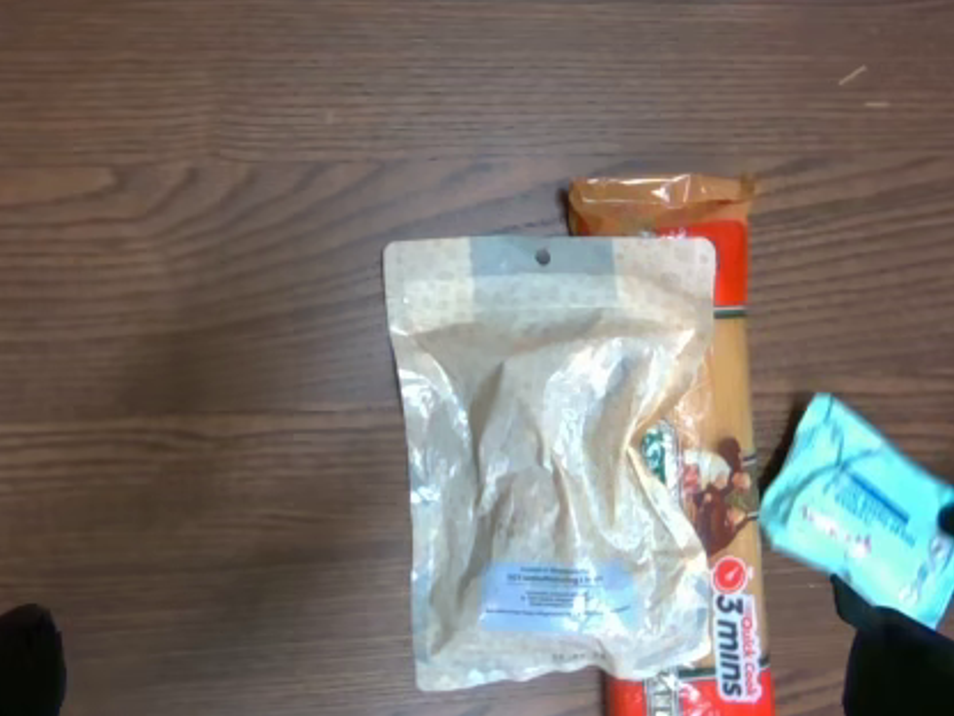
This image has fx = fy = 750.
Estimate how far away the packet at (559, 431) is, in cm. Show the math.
Real size ≈ 21.8 cm
Endpoints: (547, 240), (574, 668)
Apparent size = √((574 - 547)² + (668 - 240)²) = 429 px
Depth = focal length · real size / apparent size = 750 · 21.8 / 429 = 38.1 cm
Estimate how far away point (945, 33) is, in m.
0.415
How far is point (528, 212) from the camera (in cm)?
39.0
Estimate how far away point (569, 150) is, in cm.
39.2
